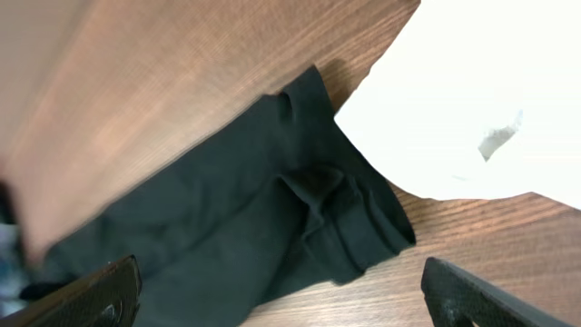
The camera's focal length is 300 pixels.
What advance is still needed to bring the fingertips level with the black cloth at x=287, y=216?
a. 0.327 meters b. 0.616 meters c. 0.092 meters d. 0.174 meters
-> c.
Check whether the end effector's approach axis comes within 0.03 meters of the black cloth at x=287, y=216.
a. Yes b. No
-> b.
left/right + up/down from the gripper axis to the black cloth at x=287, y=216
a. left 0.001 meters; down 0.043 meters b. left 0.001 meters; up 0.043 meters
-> a.
